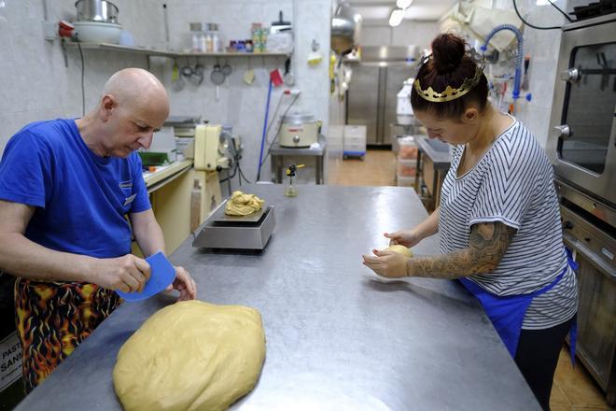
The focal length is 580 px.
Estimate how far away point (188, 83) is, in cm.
496.3
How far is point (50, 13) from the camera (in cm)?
328.2
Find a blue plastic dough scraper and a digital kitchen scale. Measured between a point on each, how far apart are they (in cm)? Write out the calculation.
Blue plastic dough scraper: at (155, 278), depth ≈ 171.9 cm
Digital kitchen scale: at (236, 230), depth ≈ 215.3 cm
Offset in the image plane ≈ 22.4 cm
Depth offset = 215.3 - 171.9 = 43.4 cm
Total distance = √(offset in the image plane² + depth offset²) = √(22.4² + 43.4²) = 48.8 cm
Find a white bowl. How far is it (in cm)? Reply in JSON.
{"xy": [98, 32], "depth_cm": 333.5}
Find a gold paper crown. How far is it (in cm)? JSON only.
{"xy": [450, 89], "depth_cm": 169.7}
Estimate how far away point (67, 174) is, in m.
1.852
